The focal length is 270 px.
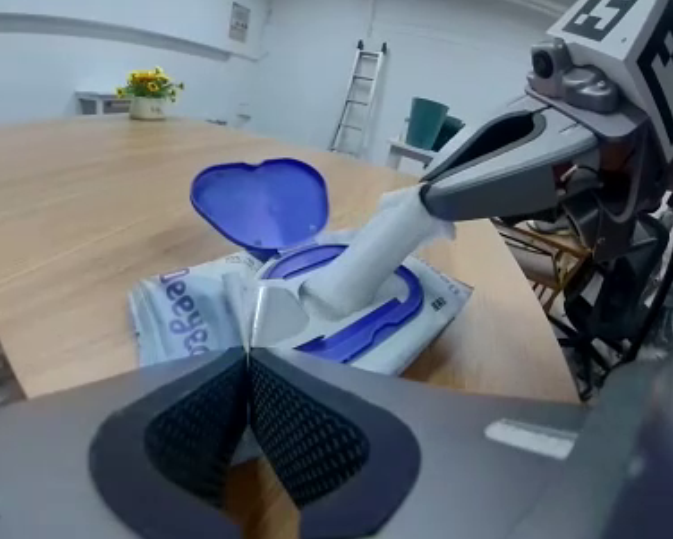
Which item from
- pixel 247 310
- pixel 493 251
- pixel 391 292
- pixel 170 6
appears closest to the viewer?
pixel 247 310

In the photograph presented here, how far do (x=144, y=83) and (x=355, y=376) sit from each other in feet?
3.122

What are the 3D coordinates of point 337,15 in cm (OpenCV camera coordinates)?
(29.7, -360.8, 297.0)

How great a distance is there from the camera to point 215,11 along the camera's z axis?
2280 millimetres

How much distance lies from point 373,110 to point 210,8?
2.651 metres

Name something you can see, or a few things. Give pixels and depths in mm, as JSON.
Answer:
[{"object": "white wet wipe", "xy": [364, 271], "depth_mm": 157}]

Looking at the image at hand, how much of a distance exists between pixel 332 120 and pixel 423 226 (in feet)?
13.534

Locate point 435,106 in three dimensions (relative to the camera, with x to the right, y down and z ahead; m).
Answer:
(0.623, -0.889, 1.418)

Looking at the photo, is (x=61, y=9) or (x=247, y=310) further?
(x=61, y=9)

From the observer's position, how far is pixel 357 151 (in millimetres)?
3749

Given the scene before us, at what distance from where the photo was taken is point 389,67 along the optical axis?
10.513ft

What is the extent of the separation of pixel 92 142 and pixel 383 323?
57.8 cm

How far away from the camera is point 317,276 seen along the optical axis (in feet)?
0.514

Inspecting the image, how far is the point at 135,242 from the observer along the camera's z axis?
0.170 m

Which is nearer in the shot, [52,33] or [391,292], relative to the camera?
[391,292]

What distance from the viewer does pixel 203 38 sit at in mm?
2361

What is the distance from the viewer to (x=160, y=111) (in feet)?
2.105

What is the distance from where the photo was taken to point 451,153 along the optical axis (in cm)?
16.8
